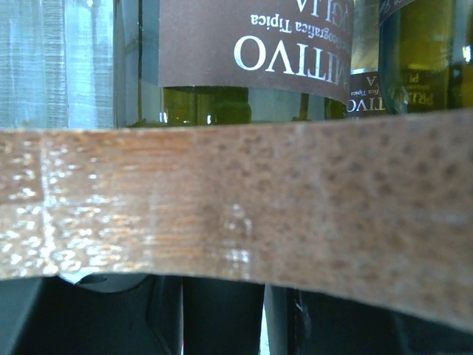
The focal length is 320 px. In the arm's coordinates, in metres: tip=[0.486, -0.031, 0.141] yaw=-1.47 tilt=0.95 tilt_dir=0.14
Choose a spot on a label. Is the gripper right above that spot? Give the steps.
Label: at (254, 44)
Where the gripper would land: (235, 214)
Offset right in the picture ≈ 0.013 m
Offset up in the picture ≈ 0.048 m
Picture right, in the arm's axes = (cos(yaw), sin(yaw)) = (cos(-1.47), sin(-1.47)) = (0.101, -0.995)
Picture up, in the arm's axes = (-sin(yaw), cos(yaw)) = (0.995, 0.101)
Move = offset right · picture right + offset up · picture up = 0.013 · (0.101, -0.995) + 0.048 · (0.995, 0.101) = (0.049, -0.008) m
Goal = tip + move = (0.486, -0.031) + (0.049, -0.008) = (0.535, -0.039) m
Length of the move = √(0.049² + (-0.008)²) = 0.050 m
Lined up (within 0.02 m)? 0.050 ≥ 0.02, so no
